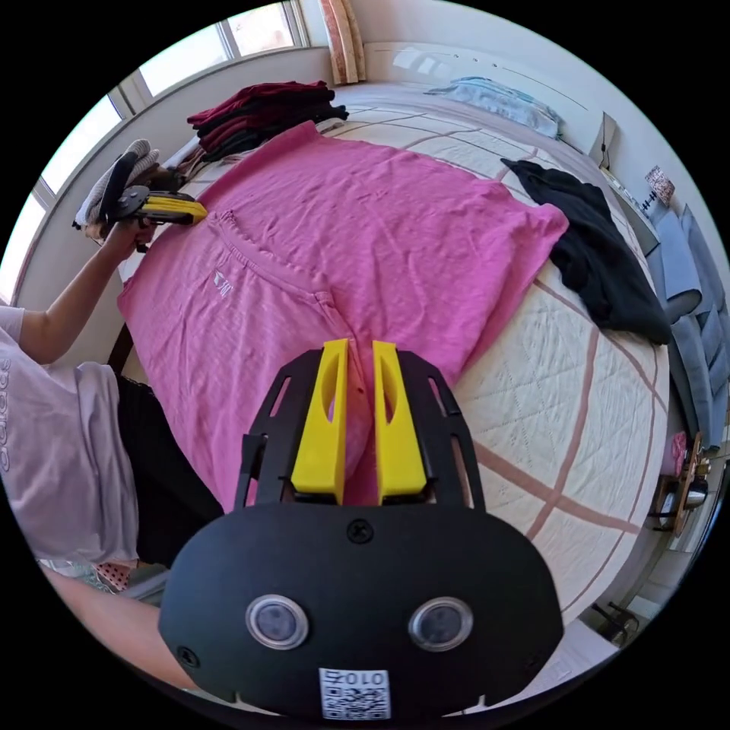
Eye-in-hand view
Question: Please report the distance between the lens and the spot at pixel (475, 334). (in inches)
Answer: 6.1 inches

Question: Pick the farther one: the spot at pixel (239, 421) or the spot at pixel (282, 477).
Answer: the spot at pixel (239, 421)

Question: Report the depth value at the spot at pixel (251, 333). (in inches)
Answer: 7.1 inches

